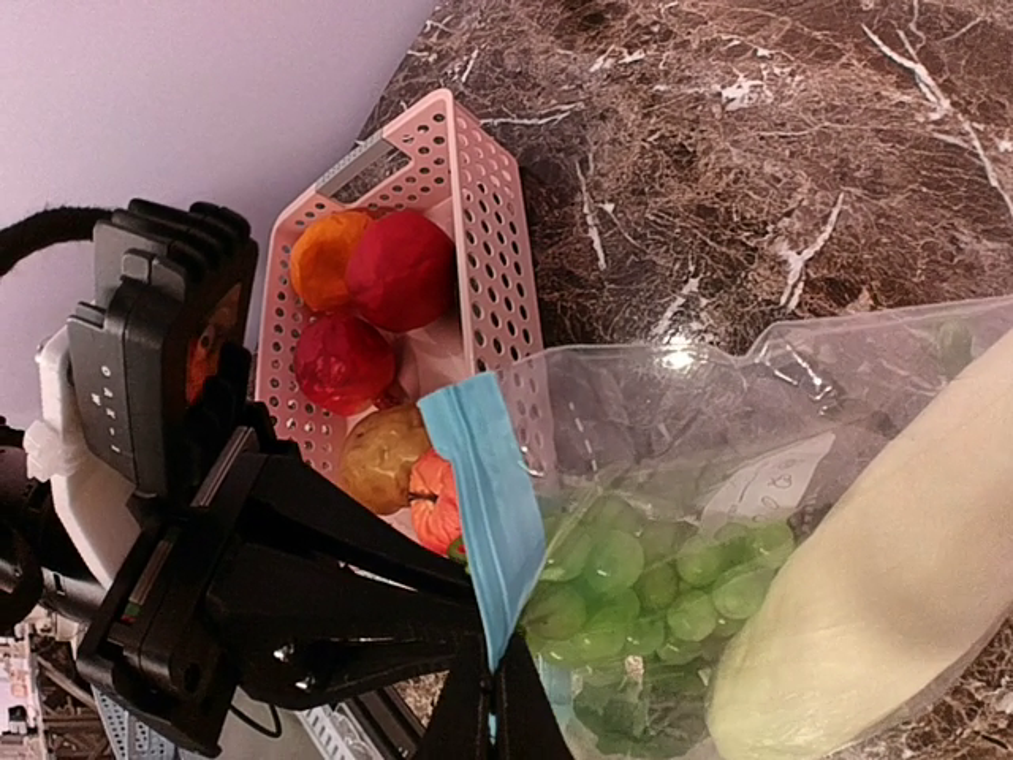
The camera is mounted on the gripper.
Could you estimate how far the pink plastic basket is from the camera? 36.6 cm
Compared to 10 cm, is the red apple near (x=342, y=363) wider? nope
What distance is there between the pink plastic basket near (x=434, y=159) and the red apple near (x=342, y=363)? 15.9 cm
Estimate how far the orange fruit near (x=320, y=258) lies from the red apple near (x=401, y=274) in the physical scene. 9.4 cm
